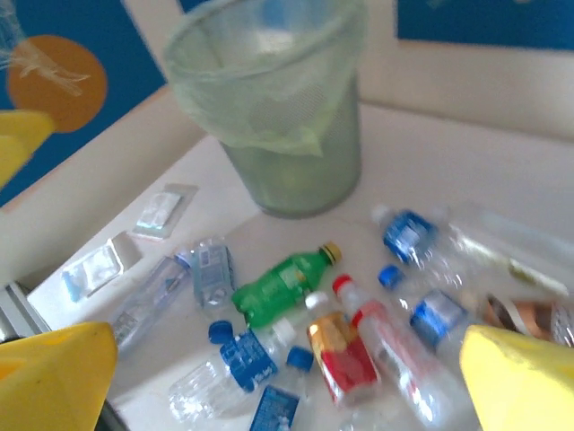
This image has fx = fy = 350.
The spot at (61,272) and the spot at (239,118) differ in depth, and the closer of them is the spot at (239,118).
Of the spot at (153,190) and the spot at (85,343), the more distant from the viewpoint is the spot at (153,190).
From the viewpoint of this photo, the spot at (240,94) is 37.9 centimetres away.
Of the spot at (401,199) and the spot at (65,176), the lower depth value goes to the spot at (401,199).
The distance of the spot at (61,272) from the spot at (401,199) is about 62.9 centimetres.
